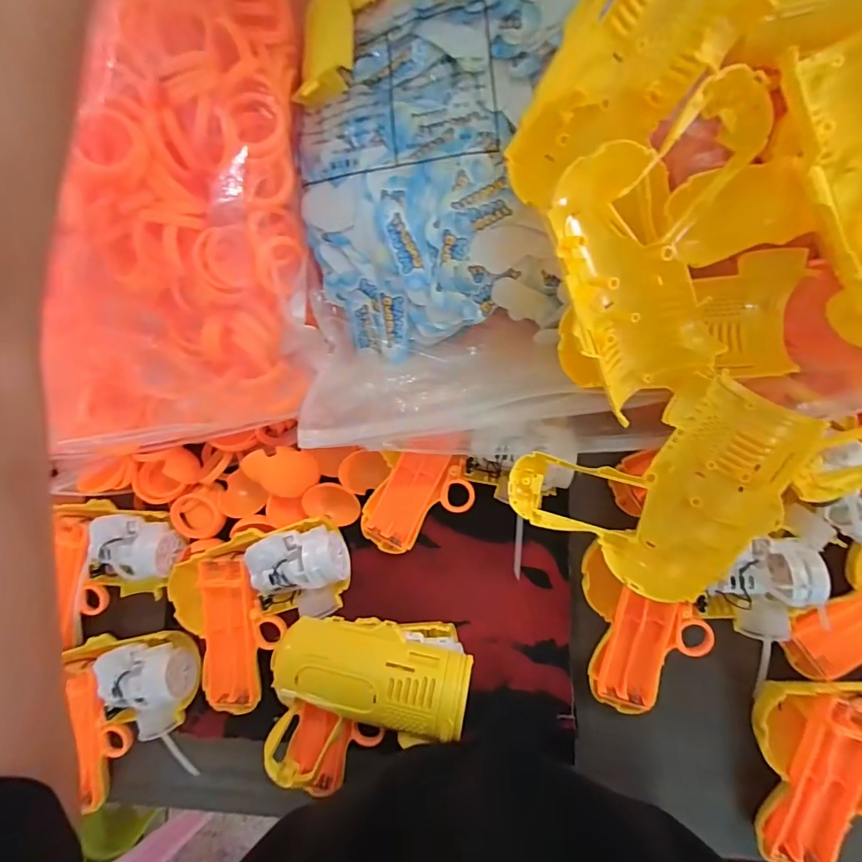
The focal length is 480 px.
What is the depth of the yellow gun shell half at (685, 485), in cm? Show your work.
Edges: (525, 456), (718, 583)
Physical size ~ 13.6 cm
Apparent size = sqrt((718 - 525)**2 + (583 - 456)**2) = 231 px
Depth = focal length * physical size / apparent size = 480 * 13.6 / 231 = 28.3 cm
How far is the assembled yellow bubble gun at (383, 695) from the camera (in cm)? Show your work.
Edges: (272, 686), (470, 686)
Physical size ~ 13.6 cm
Apparent size = 470 - 272 = 198 px
Depth = focal length * physical size / apparent size = 480 * 13.6 / 198 = 33.0 cm
